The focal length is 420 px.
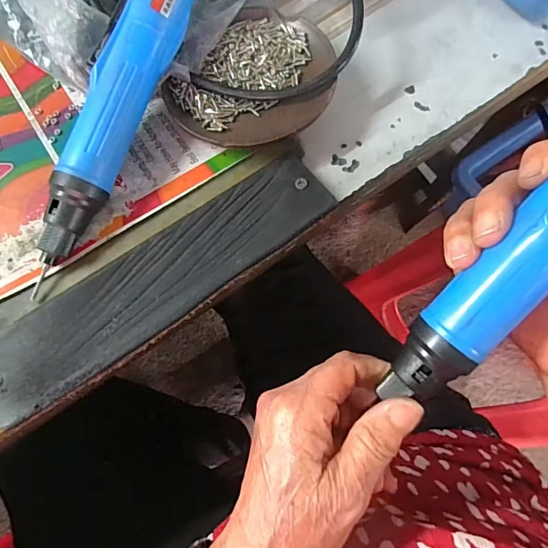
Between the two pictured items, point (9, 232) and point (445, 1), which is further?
point (445, 1)

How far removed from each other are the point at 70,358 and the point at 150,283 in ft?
0.19

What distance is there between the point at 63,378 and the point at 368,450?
162mm

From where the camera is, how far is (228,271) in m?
0.25

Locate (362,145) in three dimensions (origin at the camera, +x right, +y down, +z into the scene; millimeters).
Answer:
(61, -90, 293)

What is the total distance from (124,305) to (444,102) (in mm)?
263

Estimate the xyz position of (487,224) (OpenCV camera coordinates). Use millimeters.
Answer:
(96, -23, 196)

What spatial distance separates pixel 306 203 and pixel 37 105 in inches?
7.86

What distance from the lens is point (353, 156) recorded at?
0.952ft

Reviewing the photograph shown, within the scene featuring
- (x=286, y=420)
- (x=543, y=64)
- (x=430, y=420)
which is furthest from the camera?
(x=430, y=420)

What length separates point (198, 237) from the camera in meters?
0.26

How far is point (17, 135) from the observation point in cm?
27.4

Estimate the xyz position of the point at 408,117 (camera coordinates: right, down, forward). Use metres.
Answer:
(0.096, -0.113, 0.303)

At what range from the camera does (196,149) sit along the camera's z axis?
0.28 metres

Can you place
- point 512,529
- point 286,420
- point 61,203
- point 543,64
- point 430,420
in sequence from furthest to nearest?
point 430,420 > point 543,64 > point 512,529 > point 61,203 > point 286,420

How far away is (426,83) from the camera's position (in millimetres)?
312

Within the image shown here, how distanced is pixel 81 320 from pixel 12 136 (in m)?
0.14

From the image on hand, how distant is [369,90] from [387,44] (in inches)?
1.83

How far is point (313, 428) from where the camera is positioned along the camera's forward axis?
20.3 centimetres

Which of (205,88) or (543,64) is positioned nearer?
(205,88)

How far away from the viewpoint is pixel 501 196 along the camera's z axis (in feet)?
0.66

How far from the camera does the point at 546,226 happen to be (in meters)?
0.18

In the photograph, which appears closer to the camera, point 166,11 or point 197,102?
point 166,11
